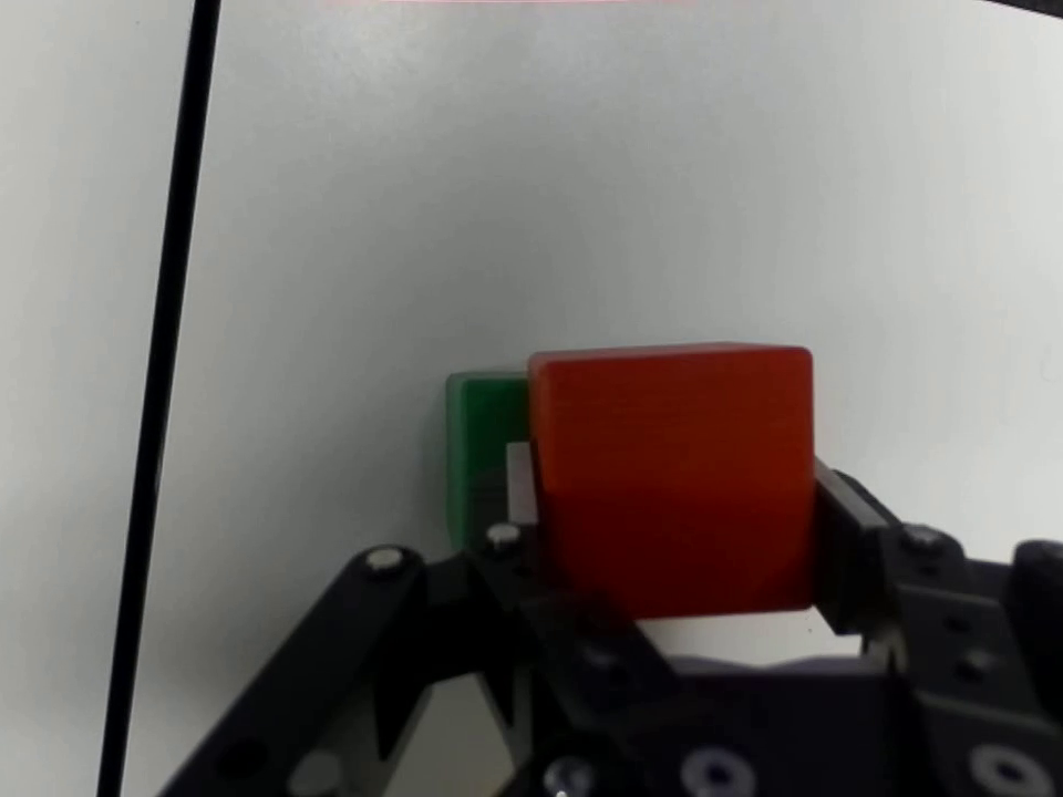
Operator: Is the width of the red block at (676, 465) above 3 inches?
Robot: no
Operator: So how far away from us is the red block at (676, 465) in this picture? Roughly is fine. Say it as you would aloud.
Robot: six inches
